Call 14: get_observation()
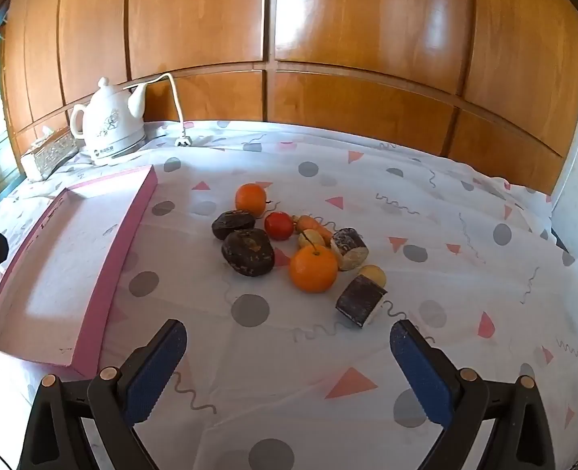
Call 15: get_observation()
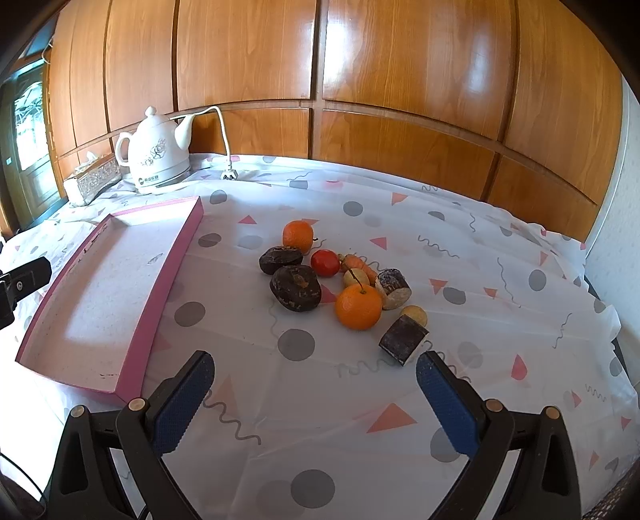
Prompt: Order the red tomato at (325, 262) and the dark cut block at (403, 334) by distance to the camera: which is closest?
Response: The dark cut block.

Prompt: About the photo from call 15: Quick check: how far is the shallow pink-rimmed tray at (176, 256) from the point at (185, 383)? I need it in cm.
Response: 19.9cm.

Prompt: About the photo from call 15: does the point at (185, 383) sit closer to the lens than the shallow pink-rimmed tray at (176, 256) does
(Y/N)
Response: Y.

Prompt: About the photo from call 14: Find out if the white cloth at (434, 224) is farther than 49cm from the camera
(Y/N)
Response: N.

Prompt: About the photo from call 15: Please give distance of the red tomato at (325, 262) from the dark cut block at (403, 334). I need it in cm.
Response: 11.1cm.

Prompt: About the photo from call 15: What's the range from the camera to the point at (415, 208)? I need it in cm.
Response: 35.3cm.

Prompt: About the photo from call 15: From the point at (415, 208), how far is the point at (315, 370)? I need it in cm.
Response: 29.7cm.

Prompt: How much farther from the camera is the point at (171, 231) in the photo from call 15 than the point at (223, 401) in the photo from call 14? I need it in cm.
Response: 17.4cm.

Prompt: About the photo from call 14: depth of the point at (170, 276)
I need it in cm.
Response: 20.6cm.

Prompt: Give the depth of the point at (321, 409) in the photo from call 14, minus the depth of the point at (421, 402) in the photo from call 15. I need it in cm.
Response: -2.9cm.

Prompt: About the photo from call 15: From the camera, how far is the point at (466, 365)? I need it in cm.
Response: 18.4cm.

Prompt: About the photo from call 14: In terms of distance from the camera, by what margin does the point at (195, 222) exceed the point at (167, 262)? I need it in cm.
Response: 5.0cm.

